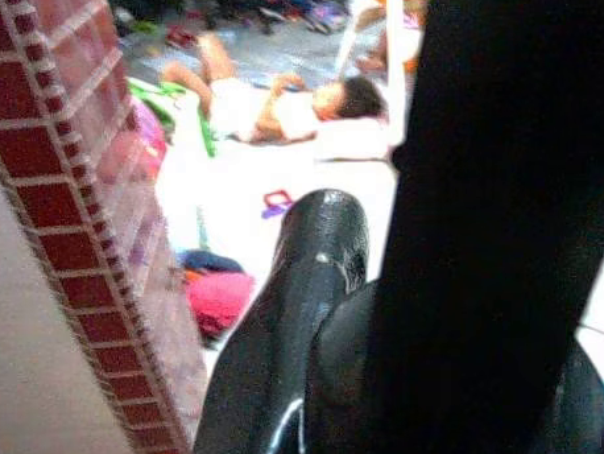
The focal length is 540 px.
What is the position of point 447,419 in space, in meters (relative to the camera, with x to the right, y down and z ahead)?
(0.019, 0.025, 0.070)

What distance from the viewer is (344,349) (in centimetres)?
7.6

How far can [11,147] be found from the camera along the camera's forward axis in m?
0.45

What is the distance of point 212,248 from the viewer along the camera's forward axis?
4.195ft

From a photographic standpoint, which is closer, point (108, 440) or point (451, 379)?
point (451, 379)

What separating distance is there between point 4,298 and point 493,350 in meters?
0.58

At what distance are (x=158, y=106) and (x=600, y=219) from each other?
3.342 ft

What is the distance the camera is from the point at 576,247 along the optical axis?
0.213ft

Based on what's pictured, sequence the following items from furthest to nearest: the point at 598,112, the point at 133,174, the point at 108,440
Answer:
the point at 108,440, the point at 133,174, the point at 598,112

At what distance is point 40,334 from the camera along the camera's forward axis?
22.86 inches

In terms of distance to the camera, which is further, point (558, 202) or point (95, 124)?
point (95, 124)

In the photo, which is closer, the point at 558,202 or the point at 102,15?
the point at 558,202

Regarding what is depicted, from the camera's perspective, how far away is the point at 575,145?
0.202ft

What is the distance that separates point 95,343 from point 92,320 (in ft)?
0.12

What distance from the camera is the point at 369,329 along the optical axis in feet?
0.24

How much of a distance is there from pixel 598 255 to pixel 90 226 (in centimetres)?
48.3

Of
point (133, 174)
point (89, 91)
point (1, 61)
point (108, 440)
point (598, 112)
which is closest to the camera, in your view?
point (598, 112)

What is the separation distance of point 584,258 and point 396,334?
0.03 meters

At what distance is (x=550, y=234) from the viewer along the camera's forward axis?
0.211 ft

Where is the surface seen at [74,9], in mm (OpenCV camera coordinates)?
(-195, -187, 470)

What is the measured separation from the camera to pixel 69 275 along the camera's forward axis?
0.53 metres

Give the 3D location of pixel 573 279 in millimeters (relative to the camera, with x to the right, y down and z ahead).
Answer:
(34, 7, 66)

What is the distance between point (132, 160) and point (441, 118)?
0.56m
